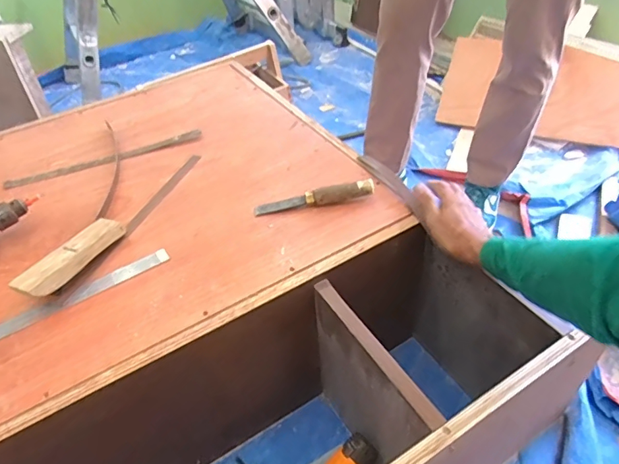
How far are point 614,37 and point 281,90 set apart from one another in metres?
1.144

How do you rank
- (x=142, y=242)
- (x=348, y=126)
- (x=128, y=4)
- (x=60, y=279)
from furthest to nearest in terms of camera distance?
(x=128, y=4), (x=348, y=126), (x=142, y=242), (x=60, y=279)

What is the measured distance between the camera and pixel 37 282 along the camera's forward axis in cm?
65.5

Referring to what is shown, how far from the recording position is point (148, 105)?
3.580ft

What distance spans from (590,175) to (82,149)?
1.288 metres

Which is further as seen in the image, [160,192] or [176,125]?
[176,125]

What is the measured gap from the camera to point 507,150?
1119 mm

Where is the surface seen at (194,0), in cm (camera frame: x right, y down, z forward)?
(-51.2, -102.8, 207.7)

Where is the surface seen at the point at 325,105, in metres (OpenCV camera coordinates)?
(0.061, -0.468, 1.735)

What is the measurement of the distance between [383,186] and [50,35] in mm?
1713

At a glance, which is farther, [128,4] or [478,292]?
[128,4]

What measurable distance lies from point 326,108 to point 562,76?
76.4cm

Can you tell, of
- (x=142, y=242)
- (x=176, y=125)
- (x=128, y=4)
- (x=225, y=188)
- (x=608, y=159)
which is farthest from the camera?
(x=128, y=4)

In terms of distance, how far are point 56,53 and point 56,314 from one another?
163.7 cm

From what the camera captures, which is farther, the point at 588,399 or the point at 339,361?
the point at 588,399

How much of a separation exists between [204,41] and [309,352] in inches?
72.27

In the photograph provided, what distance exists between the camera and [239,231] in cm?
76.8

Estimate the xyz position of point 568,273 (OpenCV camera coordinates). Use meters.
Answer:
(0.270, 0.043, 0.488)

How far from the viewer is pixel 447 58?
70.55 inches

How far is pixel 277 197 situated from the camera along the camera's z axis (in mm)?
828

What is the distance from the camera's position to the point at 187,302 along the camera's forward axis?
0.673m

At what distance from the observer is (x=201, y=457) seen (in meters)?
0.827

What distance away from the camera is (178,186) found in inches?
33.51
